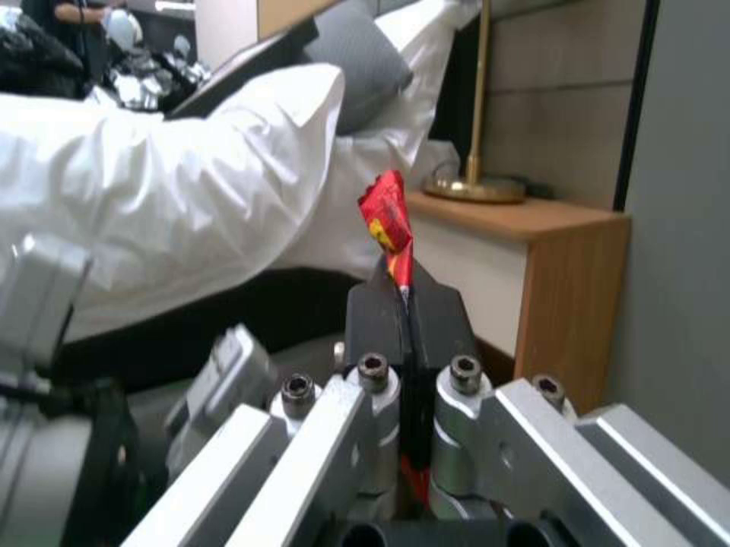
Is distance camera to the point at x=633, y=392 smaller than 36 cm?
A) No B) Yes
A)
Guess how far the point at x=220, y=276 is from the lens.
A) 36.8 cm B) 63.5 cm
B)
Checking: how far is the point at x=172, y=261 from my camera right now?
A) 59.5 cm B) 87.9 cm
A)
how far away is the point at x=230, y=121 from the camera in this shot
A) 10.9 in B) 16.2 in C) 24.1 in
C)
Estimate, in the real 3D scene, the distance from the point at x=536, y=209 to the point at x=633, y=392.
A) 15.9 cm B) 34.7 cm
B)
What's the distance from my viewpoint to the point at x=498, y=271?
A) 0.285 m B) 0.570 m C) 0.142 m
B)
